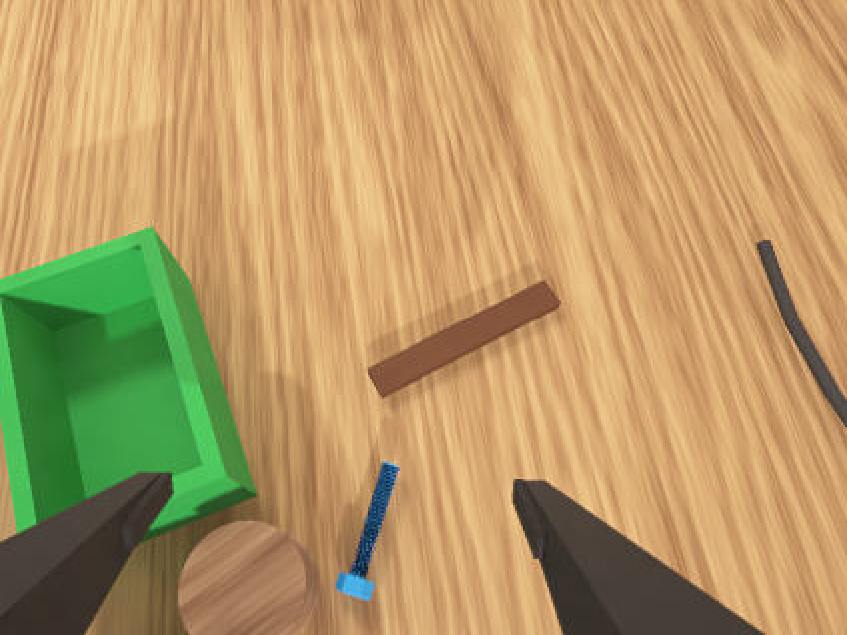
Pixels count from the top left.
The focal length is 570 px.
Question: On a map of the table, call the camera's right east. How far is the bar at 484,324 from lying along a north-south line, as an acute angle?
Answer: 58°

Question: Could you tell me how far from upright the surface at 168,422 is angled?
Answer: 90°

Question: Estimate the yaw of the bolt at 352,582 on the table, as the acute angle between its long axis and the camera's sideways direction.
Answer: 75°

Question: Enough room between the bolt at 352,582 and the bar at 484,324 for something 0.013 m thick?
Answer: yes

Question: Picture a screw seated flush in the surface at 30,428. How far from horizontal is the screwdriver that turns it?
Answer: 1°

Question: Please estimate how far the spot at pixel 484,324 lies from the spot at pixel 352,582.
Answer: 0.092 m

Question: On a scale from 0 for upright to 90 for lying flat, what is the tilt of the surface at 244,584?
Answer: 90°

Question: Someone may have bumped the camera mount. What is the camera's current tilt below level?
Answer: 63°

